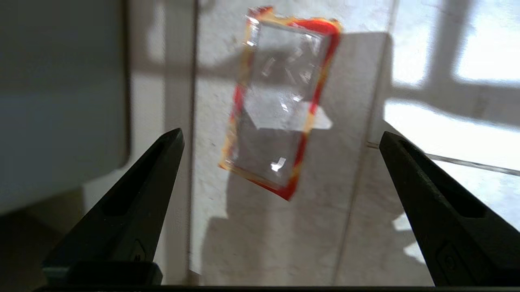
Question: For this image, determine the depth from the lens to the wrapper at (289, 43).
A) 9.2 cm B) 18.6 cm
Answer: B) 18.6 cm

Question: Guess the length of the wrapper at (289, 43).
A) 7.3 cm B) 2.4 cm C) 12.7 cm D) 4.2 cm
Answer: C) 12.7 cm

